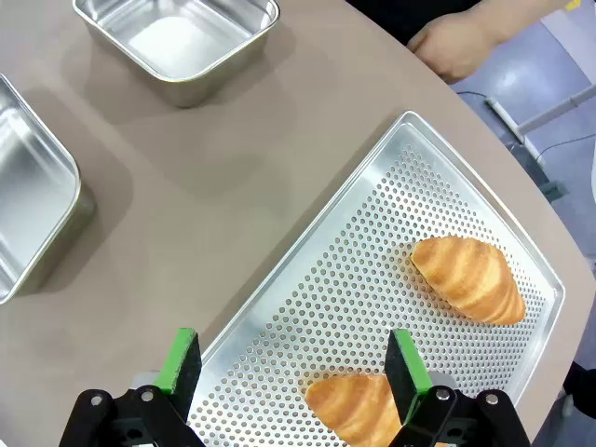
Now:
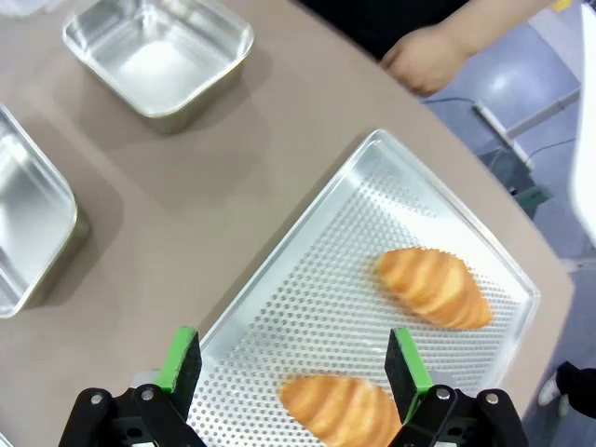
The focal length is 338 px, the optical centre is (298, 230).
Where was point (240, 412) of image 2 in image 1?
[261, 413]
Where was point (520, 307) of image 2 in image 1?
[547, 303]
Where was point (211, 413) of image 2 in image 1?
[228, 414]
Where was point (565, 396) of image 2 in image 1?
[570, 396]
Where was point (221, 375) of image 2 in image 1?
[240, 373]
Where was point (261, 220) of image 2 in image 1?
[286, 202]
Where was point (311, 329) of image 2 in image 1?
[339, 323]
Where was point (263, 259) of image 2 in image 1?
[287, 245]
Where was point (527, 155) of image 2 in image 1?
[538, 152]
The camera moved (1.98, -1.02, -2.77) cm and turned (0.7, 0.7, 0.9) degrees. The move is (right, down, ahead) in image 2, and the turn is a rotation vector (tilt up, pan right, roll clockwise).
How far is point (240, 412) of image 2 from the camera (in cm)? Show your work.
In image 1: (261, 413)
Lens distortion: too large to triangulate
Depth by eye ≈ 27.0 cm
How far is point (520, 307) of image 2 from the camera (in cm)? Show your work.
In image 1: (547, 303)
Lens distortion: too large to triangulate
Depth by eye ≈ 35.9 cm
